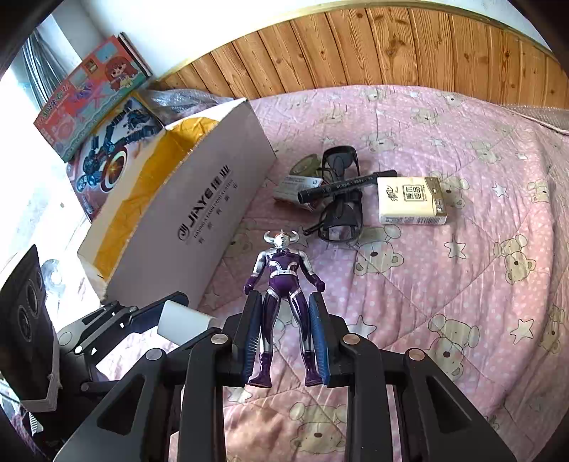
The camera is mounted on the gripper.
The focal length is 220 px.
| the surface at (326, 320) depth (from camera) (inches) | 3.6 |
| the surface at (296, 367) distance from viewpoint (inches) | 7.0 |
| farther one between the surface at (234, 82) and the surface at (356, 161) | surface at (234, 82) |
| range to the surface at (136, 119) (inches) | 22.0 |
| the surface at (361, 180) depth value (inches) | 9.0 |
